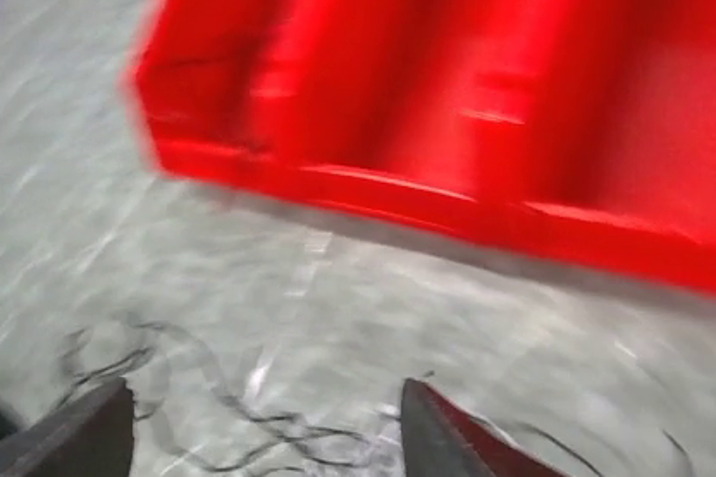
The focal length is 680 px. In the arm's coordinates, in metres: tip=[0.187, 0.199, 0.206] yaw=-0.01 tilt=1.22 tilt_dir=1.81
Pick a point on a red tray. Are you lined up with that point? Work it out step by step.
Red tray: at (584, 81)
Where the gripper would land, going straight down: (526, 449)
Error right in the image ~ 0.047 m
Error up in the image ~ 0.163 m
Image right, in the arm's axes = (cos(yaw), sin(yaw)) = (cos(-0.01), sin(-0.01)) = (1.000, -0.010)
Image up, in the arm's axes = (-sin(yaw), cos(yaw)) = (0.010, 1.000)
Move = error right * image right + error up * image up = 0.047 * (1.000, -0.010) + 0.163 * (0.010, 1.000) = (0.049, 0.163) m
Goal = tip + move = (0.187, 0.199) + (0.049, 0.163) = (0.236, 0.362) m
Distance to move = sqrt(0.049**2 + 0.163**2) = 0.170 m
Lined up (within 0.02 m)? 0.170 >= 0.02, so no
